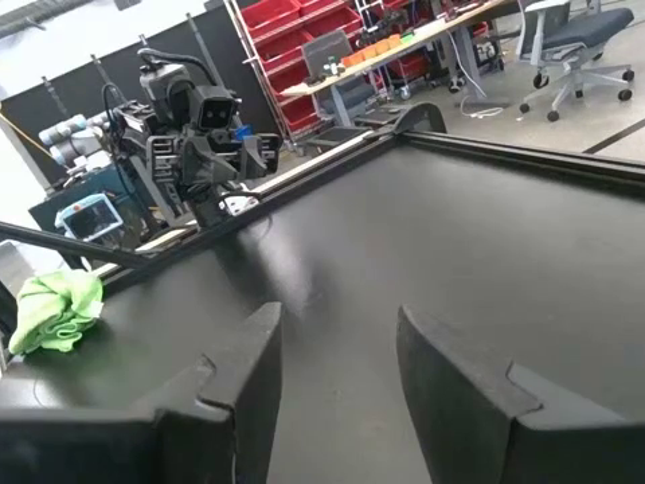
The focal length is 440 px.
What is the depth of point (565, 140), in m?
2.242
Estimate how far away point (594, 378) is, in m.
0.261
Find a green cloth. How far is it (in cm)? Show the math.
Location: (61, 304)
Endpoints: (17, 313), (99, 309)
Span in the image = √((99 − 17)² + (313 − 309)²) = 82 px
Physical span ≈ 11.2 cm
Depth = focal length × physical span / span in the image = 440 × 11.2 / 82 = 60.1 cm
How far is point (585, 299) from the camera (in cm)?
31.8
